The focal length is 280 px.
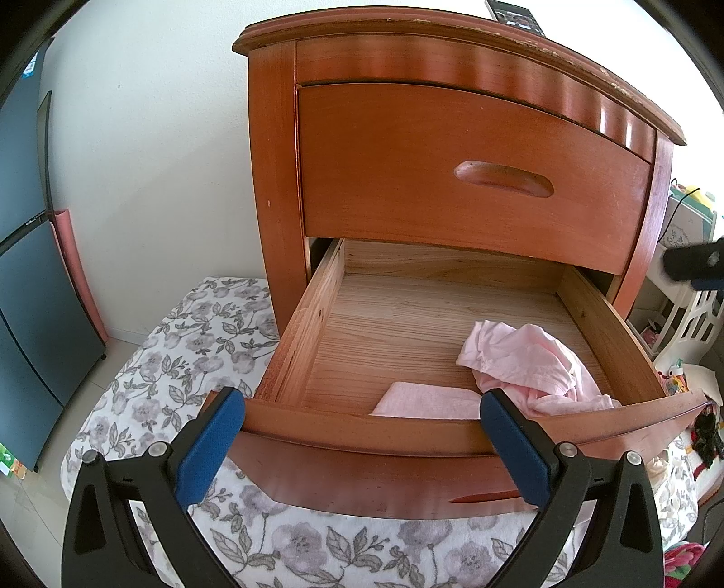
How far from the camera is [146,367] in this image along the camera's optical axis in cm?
44.9

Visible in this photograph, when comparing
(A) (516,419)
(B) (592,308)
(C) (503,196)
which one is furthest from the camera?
(B) (592,308)

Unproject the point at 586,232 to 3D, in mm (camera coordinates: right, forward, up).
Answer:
(235, 214, 80)

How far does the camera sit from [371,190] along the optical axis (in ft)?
0.753

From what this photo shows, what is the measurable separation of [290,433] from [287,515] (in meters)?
0.273

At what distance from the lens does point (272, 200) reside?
23.9cm

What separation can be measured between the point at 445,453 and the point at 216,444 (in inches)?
3.45

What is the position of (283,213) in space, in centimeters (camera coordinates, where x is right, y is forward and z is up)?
(-7.5, 24.6, 9.1)

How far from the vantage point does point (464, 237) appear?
24.3 centimetres

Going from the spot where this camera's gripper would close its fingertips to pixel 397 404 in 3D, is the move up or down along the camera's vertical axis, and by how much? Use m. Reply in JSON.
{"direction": "down", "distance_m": 0.041}

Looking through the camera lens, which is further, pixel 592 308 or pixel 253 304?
pixel 253 304

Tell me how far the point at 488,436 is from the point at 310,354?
17.8cm

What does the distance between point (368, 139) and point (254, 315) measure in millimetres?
490

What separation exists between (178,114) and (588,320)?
989mm

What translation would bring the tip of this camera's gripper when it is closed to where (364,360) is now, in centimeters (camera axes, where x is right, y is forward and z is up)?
(0.3, 13.7, -1.5)

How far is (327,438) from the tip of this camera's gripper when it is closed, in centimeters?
3.4

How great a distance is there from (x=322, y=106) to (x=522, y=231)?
215 millimetres

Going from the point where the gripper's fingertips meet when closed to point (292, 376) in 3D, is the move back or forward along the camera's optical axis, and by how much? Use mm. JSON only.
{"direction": "forward", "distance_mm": 67}

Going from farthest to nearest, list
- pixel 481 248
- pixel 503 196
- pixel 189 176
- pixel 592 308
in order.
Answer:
pixel 189 176 → pixel 592 308 → pixel 481 248 → pixel 503 196

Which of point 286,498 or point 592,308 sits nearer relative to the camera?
point 286,498

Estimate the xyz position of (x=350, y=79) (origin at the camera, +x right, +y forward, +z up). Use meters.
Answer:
(-0.010, 0.172, 0.189)

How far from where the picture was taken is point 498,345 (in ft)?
0.744

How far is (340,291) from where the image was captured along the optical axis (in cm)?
36.0

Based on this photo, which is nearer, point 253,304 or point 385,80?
point 385,80

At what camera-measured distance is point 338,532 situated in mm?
257

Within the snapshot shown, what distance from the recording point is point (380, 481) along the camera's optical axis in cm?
12.3

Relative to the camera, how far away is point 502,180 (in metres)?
0.207
